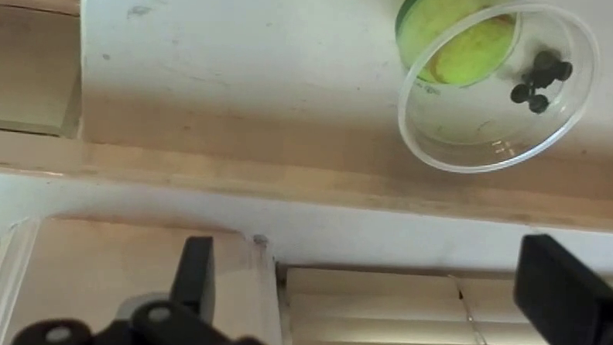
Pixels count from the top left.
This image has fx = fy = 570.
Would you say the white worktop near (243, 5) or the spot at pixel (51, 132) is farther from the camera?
the spot at pixel (51, 132)

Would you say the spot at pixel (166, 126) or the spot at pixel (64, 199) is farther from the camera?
the spot at pixel (166, 126)

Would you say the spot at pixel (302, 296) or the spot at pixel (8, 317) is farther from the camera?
the spot at pixel (302, 296)

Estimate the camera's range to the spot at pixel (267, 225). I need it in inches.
15 inches

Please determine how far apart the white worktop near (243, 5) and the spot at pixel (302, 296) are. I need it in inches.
8 inches

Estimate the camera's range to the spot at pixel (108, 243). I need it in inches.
14 inches

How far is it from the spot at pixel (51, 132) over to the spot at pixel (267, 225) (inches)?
7 inches

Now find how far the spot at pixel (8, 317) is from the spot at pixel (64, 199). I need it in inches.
3 inches

